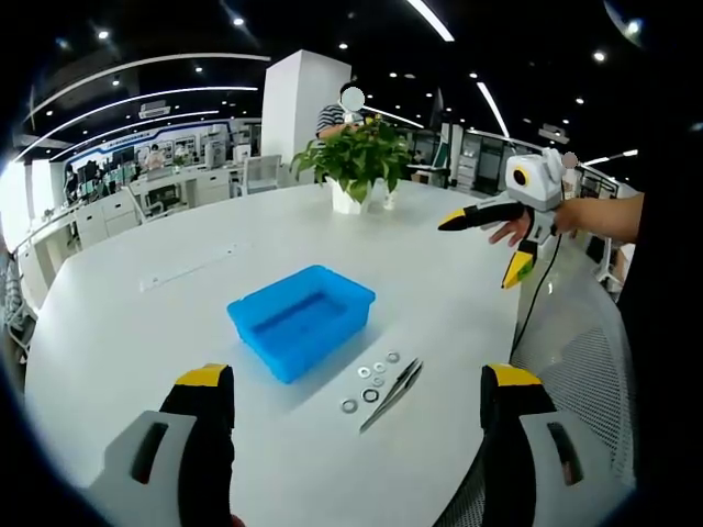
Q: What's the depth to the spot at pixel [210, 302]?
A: 34 centimeters.
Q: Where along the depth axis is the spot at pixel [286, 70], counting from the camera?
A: 247 centimeters.
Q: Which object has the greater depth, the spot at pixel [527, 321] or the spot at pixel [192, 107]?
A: The spot at pixel [192, 107].
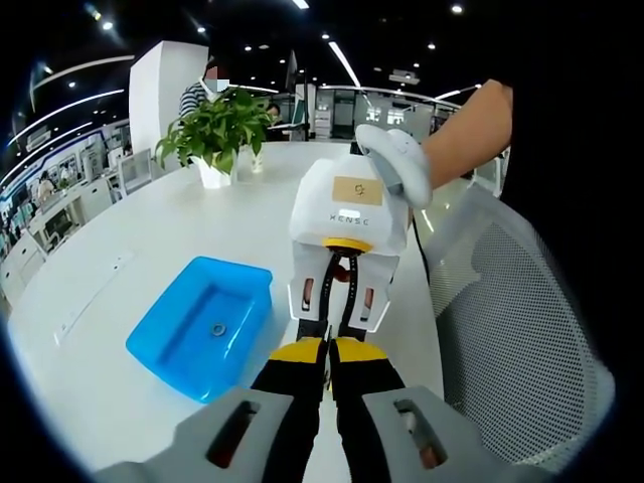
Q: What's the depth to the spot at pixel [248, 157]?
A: 109 centimeters.
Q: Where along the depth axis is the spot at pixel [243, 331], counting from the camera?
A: 19 centimeters.
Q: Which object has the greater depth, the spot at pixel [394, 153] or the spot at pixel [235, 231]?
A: The spot at pixel [235, 231].
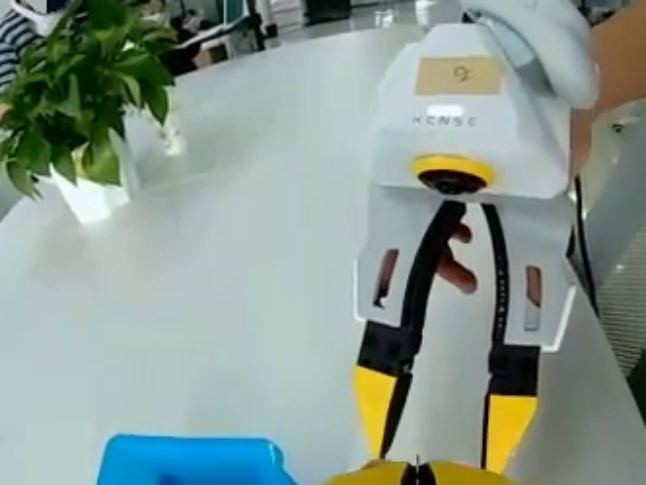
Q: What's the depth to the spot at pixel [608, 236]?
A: 28 centimeters.
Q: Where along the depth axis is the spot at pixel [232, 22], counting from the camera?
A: 167 centimeters.
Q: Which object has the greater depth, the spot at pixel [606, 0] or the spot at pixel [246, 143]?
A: The spot at pixel [606, 0].
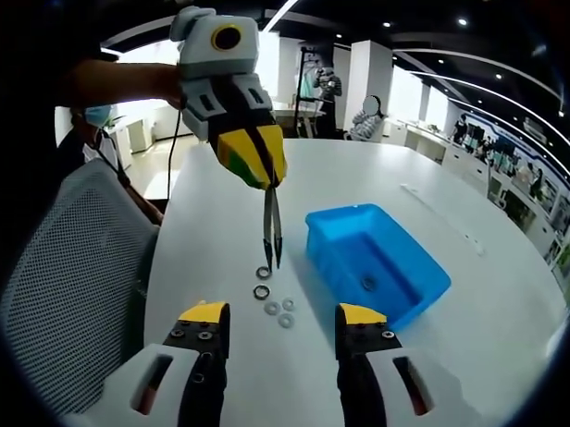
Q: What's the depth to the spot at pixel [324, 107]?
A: 212 centimeters.
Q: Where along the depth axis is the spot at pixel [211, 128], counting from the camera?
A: 13 centimeters.
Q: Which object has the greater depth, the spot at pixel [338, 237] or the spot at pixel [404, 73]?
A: The spot at pixel [404, 73].
